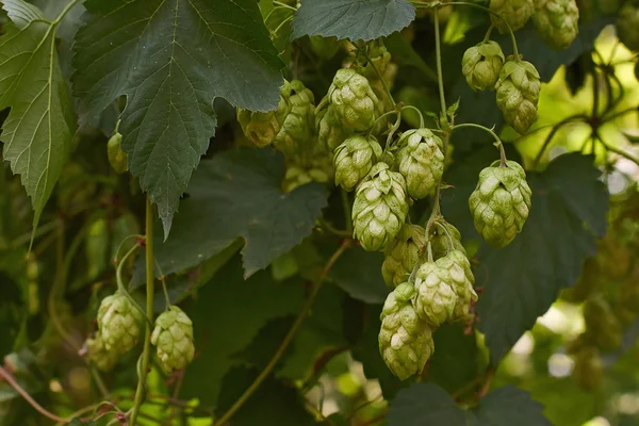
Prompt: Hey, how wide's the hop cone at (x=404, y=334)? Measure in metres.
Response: 0.019 metres

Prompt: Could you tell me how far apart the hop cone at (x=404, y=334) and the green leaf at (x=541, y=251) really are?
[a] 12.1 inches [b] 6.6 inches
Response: [b]

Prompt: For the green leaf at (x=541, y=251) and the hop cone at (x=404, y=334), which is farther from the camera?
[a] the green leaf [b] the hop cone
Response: [a]

